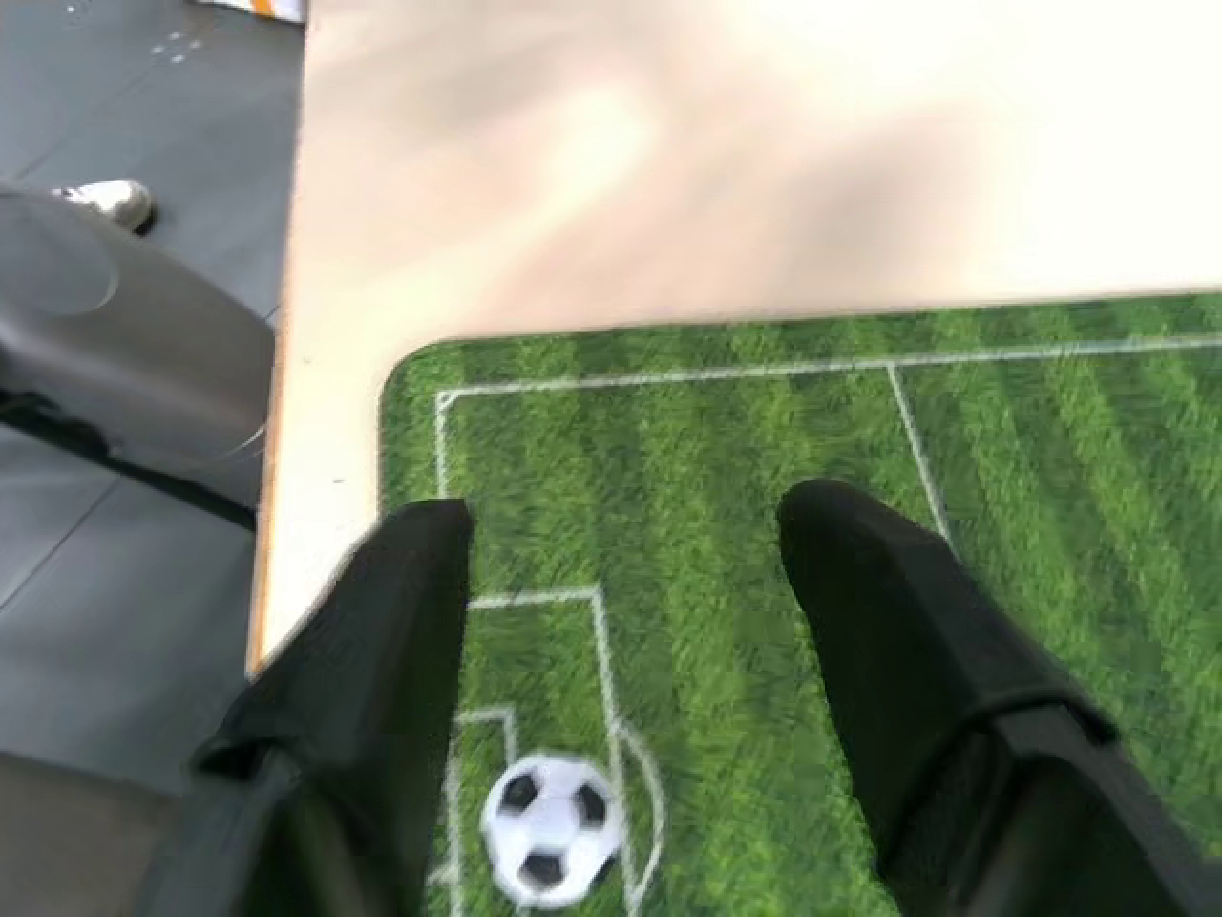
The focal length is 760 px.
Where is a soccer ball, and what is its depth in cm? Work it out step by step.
Pixel: (552, 824)
Edge pixels: (494, 884), (602, 776)
Size in pixels = √((602 - 494)² + (884 - 776)²) = 153 px
Physical size ≈ 2.7 cm
Distance = focal length × physical size / size in pixels = 760 × 2.7 / 153 = 13.4 cm
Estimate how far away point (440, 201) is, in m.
0.211
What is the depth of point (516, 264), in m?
0.202
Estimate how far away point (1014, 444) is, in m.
0.179
